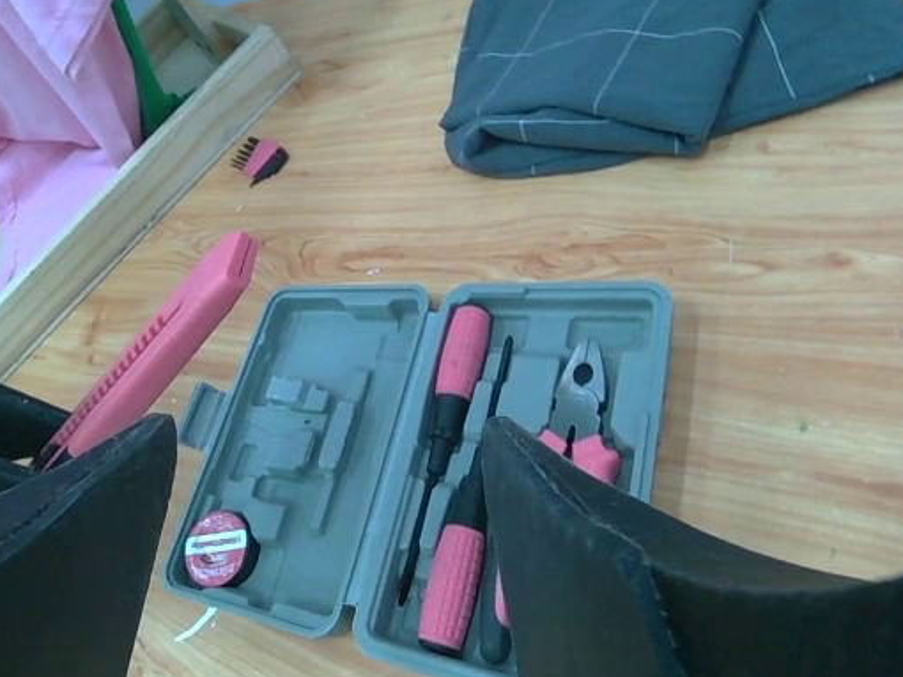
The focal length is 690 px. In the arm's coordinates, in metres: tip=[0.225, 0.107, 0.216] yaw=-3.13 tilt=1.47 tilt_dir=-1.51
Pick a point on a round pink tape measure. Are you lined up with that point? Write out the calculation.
Round pink tape measure: at (222, 550)
Spot straight below the gripper: (549, 621)
Gap right in the image ≈ -0.170 m
Gap up in the image ≈ 0.051 m
Image right, in the arm's axes = (cos(yaw), sin(yaw)) = (cos(-3.13), sin(-3.13)) = (-1.000, -0.012)
Image up, in the arm's axes = (-sin(yaw), cos(yaw)) = (0.012, -1.000)
Move = gap right · image right + gap up · image up = -0.170 · (-1.000, -0.012) + 0.051 · (0.012, -1.000) = (0.171, -0.049) m
New position = tip + move = (0.225, 0.107) + (0.171, -0.049) = (0.396, 0.058) m
Length of the move = √(0.171² + (-0.049)²) = 0.178 m
Lined up (within 0.02 m)? 0.178 ≥ 0.02, so no
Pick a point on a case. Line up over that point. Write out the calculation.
Case: at (316, 443)
Spot straight below the gripper: (549, 621)
Gap right in the image ≈ -0.117 m
Gap up in the image ≈ 0.107 m
Image right, in the arm's axes = (cos(yaw), sin(yaw)) = (cos(-3.13), sin(-3.13)) = (-1.000, -0.012)
Image up, in the arm's axes = (-sin(yaw), cos(yaw)) = (0.012, -1.000)
Move = gap right · image right + gap up · image up = -0.117 · (-1.000, -0.012) + 0.107 · (0.012, -1.000) = (0.118, -0.106) m
New position = tip + move = (0.225, 0.107) + (0.118, -0.106) = (0.343, 0.001) m
Length of the move = √(0.118² + (-0.106)²) = 0.159 m
Lined up already (within 0.02 m)? 0.159 ≥ 0.02, so no
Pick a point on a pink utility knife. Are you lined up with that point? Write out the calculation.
Pink utility knife: at (158, 355)
Spot straight below the gripper: (549, 621)
Gap right in the image ≈ -0.073 m
Gap up in the image ≈ 0.053 m
Image right, in the arm's axes = (cos(yaw), sin(yaw)) = (cos(-3.13), sin(-3.13)) = (-1.000, -0.012)
Image up, in the arm's axes = (-sin(yaw), cos(yaw)) = (0.012, -1.000)
Move = gap right · image right + gap up · image up = -0.073 · (-1.000, -0.012) + 0.053 · (0.012, -1.000) = (0.074, -0.052) m
New position = tip + move = (0.225, 0.107) + (0.074, -0.052) = (0.299, 0.055) m
Length of the move = √(0.074² + (-0.052)²) = 0.090 m
Lined up (within 0.02 m)? 0.090 ≥ 0.02, so no
